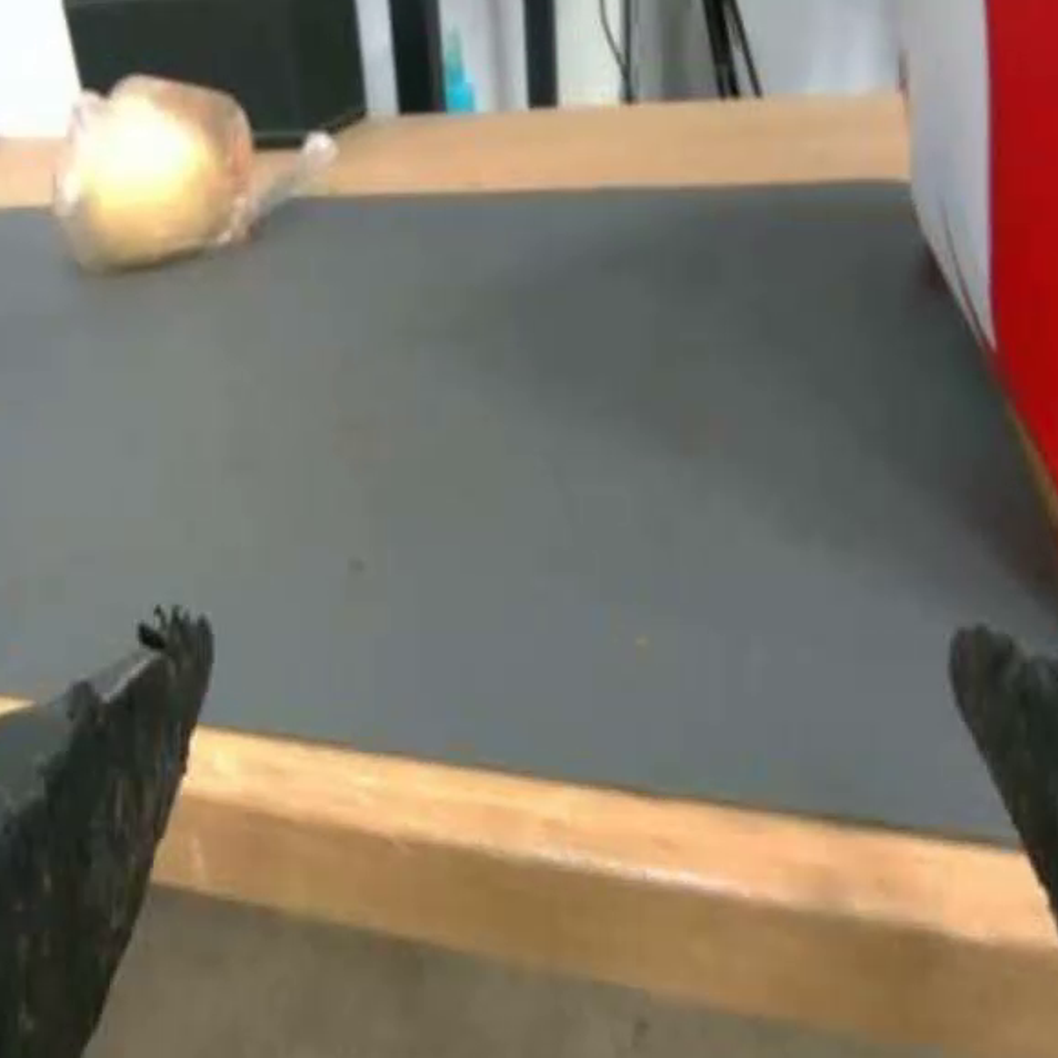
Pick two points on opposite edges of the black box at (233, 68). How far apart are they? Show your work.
True size: about 22.8 cm
Endpoints: (77, 68), (360, 68)
Apparent size = 360 - 77 = 283 px
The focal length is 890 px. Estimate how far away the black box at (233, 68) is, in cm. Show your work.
Distance = focal length * true size / apparent size = 890 * 22.8 / 283 = 71.7 cm
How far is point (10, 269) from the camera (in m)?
0.508
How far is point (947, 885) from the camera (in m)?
0.176
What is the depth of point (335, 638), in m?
0.238
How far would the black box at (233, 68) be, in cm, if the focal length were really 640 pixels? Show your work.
Distance = focal length * true size / apparent size = 640 * 22.8 / 283 = 51.6 cm
